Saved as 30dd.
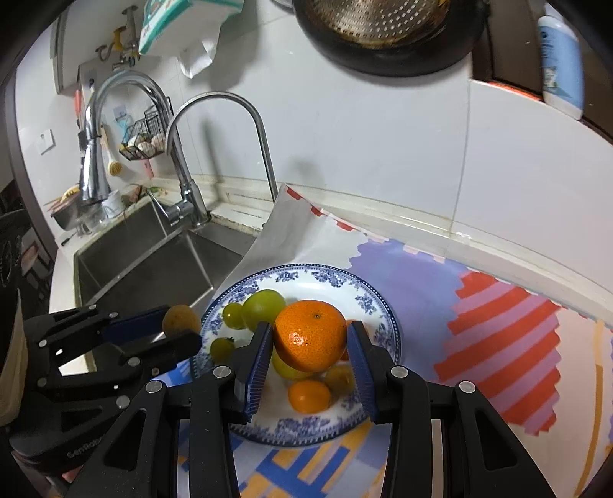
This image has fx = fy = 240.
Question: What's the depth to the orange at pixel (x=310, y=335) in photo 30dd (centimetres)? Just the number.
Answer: 11.4

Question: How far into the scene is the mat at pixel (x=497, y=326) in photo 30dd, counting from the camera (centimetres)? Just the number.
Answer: 20.9

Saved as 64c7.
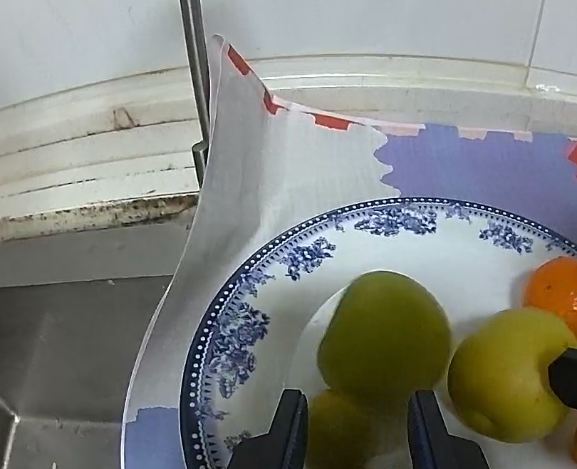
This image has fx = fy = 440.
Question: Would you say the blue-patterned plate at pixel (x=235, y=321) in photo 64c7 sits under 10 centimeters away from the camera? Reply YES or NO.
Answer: NO

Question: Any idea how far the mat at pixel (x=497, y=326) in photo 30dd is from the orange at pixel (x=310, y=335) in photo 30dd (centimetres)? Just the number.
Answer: 24.7

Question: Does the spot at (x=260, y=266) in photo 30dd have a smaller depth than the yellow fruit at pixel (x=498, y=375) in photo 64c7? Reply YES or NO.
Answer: NO

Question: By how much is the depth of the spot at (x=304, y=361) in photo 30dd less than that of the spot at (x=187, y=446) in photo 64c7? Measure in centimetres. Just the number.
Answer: 2.9

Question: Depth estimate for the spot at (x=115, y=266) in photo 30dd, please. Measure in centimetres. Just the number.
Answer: 55.6

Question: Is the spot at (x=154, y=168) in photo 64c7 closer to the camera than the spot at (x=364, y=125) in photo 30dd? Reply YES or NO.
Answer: NO

